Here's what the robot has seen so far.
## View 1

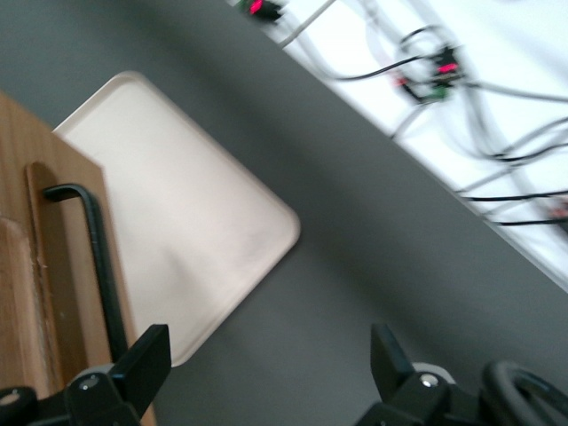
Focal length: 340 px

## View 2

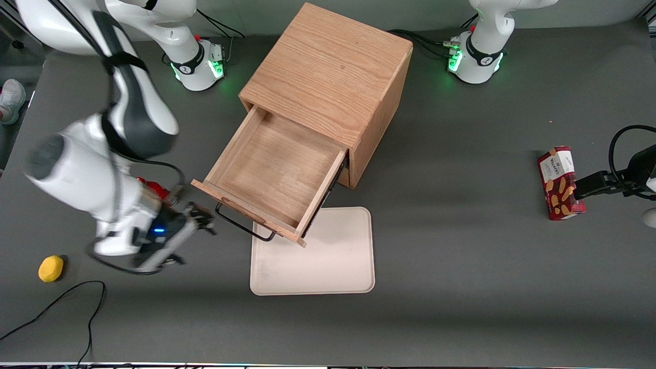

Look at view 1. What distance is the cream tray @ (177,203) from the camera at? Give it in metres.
Approximately 0.50m.

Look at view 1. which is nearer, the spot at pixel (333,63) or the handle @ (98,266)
The closer one is the handle @ (98,266).

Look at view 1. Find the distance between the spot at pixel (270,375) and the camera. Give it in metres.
About 0.45m.

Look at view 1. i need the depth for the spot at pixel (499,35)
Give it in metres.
0.54m, roughly.

